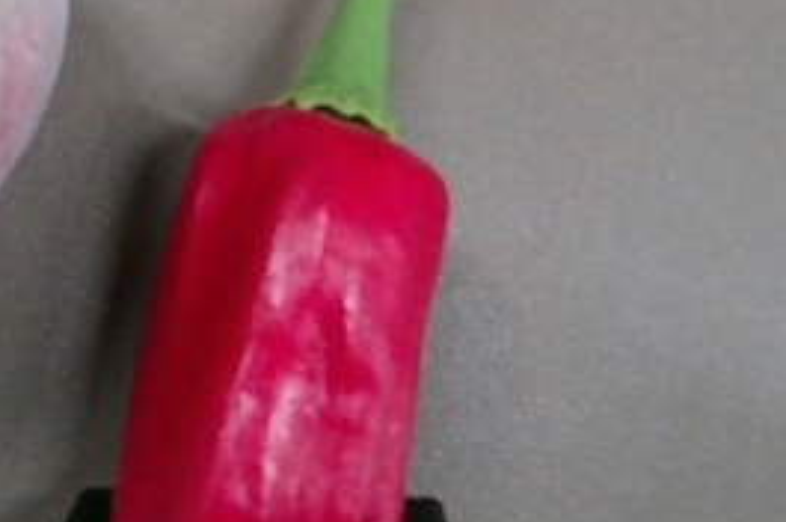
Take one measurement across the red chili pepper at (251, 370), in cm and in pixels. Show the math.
Actual span ≈ 3.4 cm
Endpoints: (140, 355), (416, 394)
Span in the image = √((416 − 140)² + (394 − 355)²) = 279 px
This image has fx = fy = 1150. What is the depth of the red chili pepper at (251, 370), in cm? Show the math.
Depth = focal length × actual span ÷ span in the image = 1150 × 3.4 ÷ 279 = 14.0 cm
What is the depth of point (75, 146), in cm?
16.2
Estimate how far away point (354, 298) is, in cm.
13.6
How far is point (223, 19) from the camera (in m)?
0.170
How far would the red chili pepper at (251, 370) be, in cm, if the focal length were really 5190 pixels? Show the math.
Depth = focal length × actual span ÷ span in the image = 5190 × 3.4 ÷ 279 = 63.2 cm
